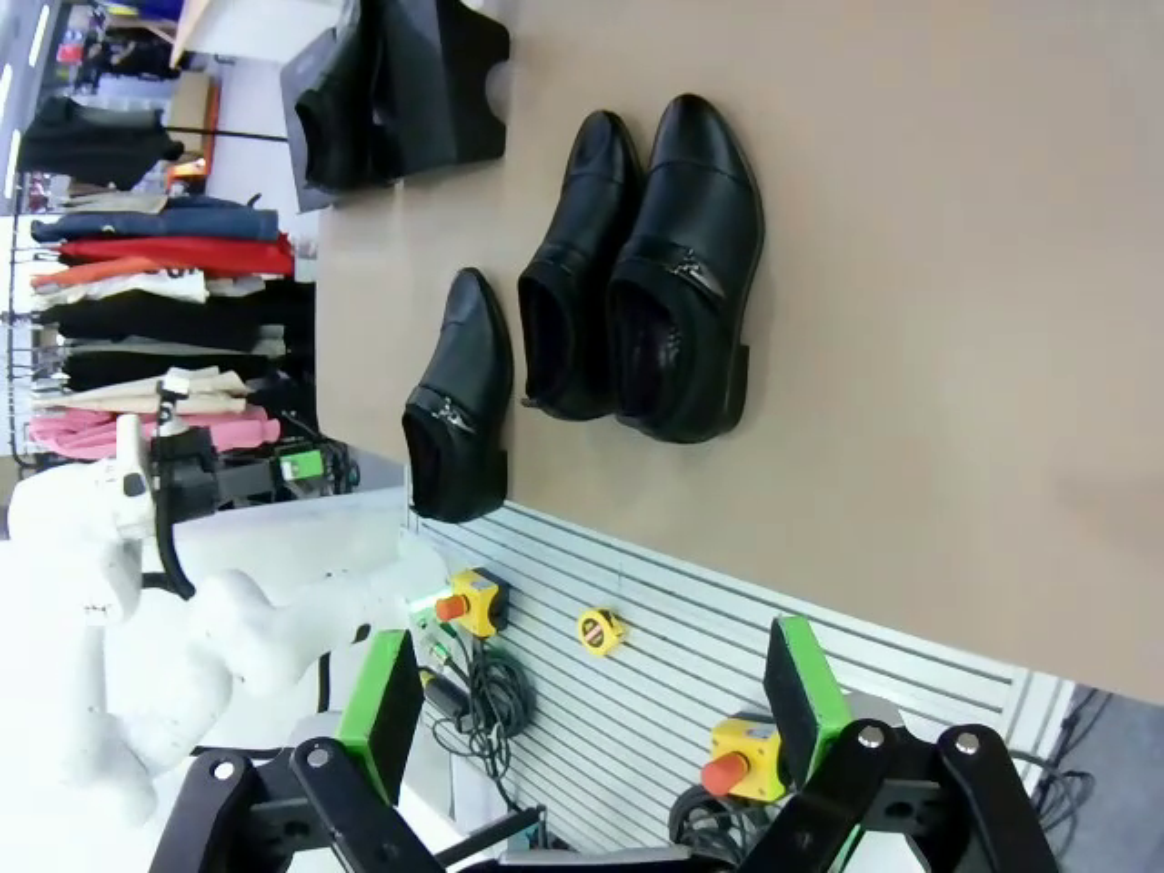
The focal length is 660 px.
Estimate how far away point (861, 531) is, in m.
0.440
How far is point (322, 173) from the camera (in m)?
0.666
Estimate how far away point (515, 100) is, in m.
0.648
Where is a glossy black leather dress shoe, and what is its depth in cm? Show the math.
Pixel: (455, 413)
Edge pixels: (451, 520), (464, 270)
Size in the image = sqrt((464 - 451)^2 + (520 - 270)^2) = 250 px
Physical size ≈ 27.1 cm
Distance = focal length * physical size / size in the image = 660 * 27.1 / 250 = 71.5 cm
